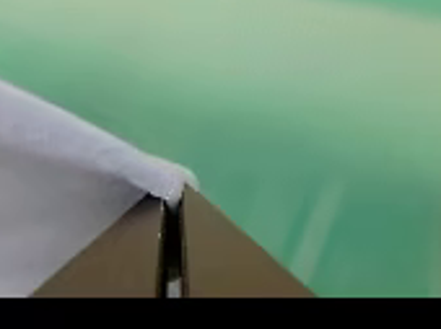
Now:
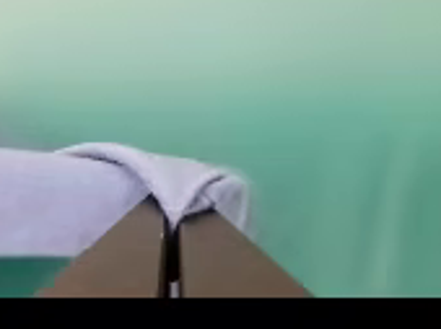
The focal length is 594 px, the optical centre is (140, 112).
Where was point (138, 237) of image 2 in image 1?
on the gripper
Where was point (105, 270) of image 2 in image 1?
on the gripper
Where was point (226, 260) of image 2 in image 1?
on the gripper
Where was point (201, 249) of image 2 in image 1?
on the gripper
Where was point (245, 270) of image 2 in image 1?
on the gripper
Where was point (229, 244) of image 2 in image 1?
on the gripper
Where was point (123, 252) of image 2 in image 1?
on the gripper
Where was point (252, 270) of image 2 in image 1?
on the gripper
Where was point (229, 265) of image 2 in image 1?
on the gripper
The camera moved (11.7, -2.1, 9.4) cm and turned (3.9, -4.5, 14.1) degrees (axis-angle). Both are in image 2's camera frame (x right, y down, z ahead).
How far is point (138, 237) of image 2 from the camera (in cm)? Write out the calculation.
Match in image 1: it moves with the camera, so can't triangulate
Estimated depth ≈ 13.1 cm
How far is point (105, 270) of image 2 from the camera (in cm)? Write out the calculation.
Match in image 1: it moves with the camera, so can't triangulate
Estimated depth ≈ 11.4 cm
